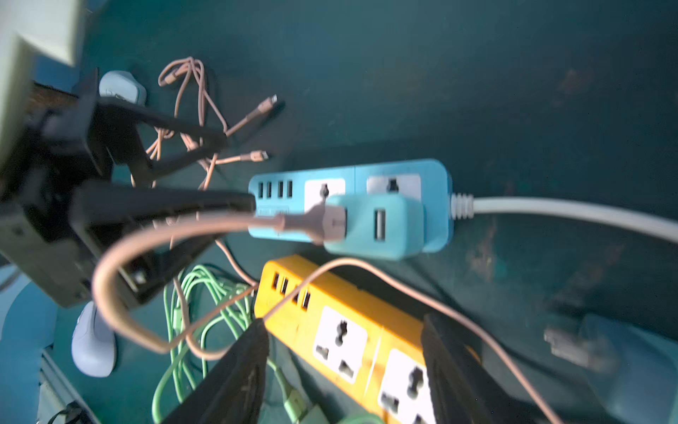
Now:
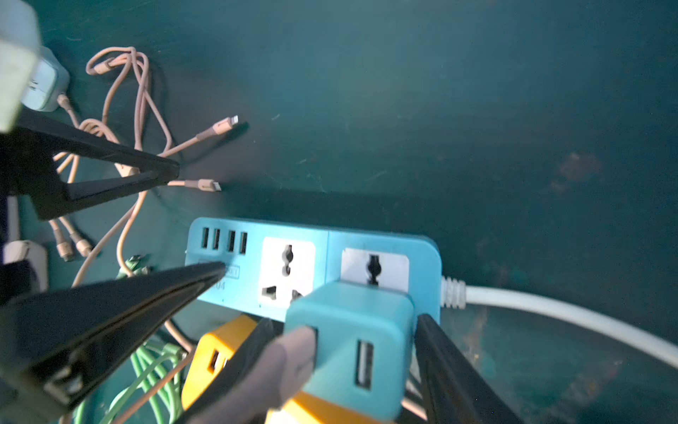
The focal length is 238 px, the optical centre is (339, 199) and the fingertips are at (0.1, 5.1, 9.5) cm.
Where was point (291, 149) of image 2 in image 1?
[321, 115]
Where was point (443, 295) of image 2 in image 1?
[453, 207]
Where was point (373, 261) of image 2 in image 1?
[392, 185]
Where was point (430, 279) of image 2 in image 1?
[439, 189]
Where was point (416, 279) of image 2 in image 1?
[427, 191]
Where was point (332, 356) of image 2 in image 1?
[358, 224]
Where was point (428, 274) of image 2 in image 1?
[436, 186]
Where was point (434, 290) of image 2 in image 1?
[443, 198]
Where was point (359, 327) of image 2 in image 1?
[375, 201]
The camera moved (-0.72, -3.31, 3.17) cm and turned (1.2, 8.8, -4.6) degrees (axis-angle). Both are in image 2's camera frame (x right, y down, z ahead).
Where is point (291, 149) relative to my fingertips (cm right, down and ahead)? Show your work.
Match in image 1: (321, 115)
Lens distortion: small, but non-square pixels can throw off triangulation
Estimated depth ≈ 18.0 cm
Right of the camera ≈ -3.6 cm
Down from the camera ≈ -3.5 cm
From the fingertips = (right, down, depth) - fingertips = (-3.6, -3.5, 18.0) - (0.1, 5.1, 9.5) = (-3.7, -8.6, 8.5) cm
Would the fingertips close on that exact spot? no
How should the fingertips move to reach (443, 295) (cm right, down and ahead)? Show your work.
Match in image 1: (453, 207)
Lens distortion: small
With the camera's turn undone = (453, 207) rotated by (-1.2, -8.8, 4.6) degrees = (410, 219)
Disparity in y = 219 - 295 = -76 px
Pixels from centre = 219 - 199 = 20 px
Depth = (focal length × move down - pixels from centre × move ahead) / disparity = (238 × (-3.31) - 20 × 3.17) / (-76) = (-787.78 - 63.4) / (-76) = -851.18 / (-76) = 11.2 cm
Right of the camera ≈ 4.9 cm
Down from the camera ≈ 4.3 cm
From the fingertips = (right, down, depth) - fingertips = (4.9, 4.3, 11.2) - (0.1, 5.1, 9.5) = (4.8, -0.8, 1.7) cm
Would the fingertips close on that exact spot? no
